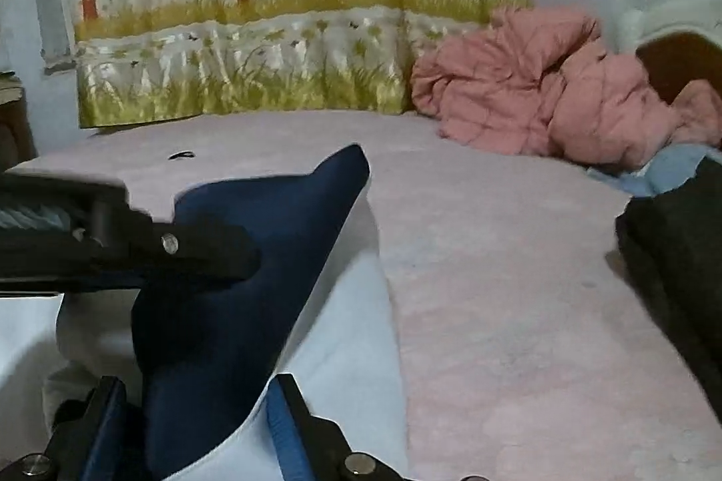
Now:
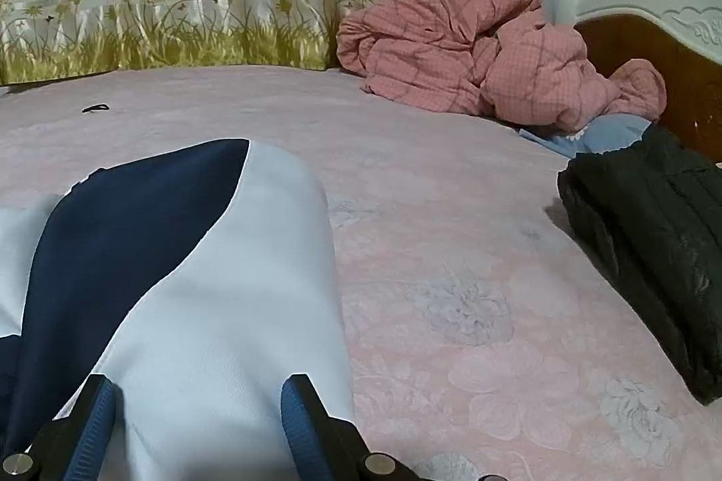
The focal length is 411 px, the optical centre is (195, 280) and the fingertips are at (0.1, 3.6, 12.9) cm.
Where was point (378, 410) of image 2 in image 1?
[414, 454]
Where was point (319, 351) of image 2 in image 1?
[371, 396]
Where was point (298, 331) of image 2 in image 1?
[350, 373]
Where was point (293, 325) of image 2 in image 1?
[345, 367]
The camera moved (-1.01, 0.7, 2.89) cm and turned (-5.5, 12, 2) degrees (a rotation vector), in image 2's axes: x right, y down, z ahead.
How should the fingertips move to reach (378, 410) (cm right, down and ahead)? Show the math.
In image 1: (414, 454)
Lens distortion: too large to triangulate
Depth ≈ 16.1 cm
Right of the camera ≈ 8.0 cm
Down from the camera ≈ 5.7 cm
From the fingertips = (right, down, depth) − fingertips = (8.0, 5.7, 16.1) − (0.1, 3.6, 12.9) = (7.9, 2.1, 3.2) cm
Between the fingers? no
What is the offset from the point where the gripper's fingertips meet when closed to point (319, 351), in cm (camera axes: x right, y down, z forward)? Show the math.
In image 1: (371, 396)
Lens distortion: too large to triangulate
Depth ≈ 13.3 cm
Right of the camera ≈ 4.2 cm
Down from the camera ≈ 2.4 cm
From the fingertips = (right, down, depth) − fingertips = (4.2, 2.4, 13.3) − (0.1, 3.6, 12.9) = (4.1, -1.2, 0.4) cm
Between the fingers? maybe
